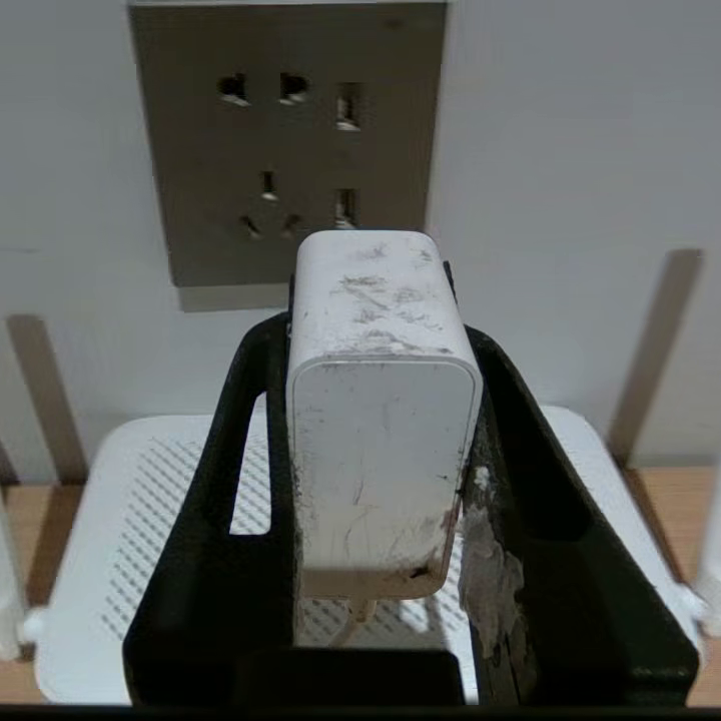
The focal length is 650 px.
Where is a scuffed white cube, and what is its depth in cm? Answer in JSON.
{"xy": [384, 422], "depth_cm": 9.9}
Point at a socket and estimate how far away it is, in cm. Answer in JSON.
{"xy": [191, 151], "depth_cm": 20.2}
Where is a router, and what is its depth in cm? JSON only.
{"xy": [142, 501], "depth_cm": 25.4}
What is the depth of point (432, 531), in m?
0.112
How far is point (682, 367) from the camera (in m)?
0.267
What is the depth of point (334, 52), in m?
0.185
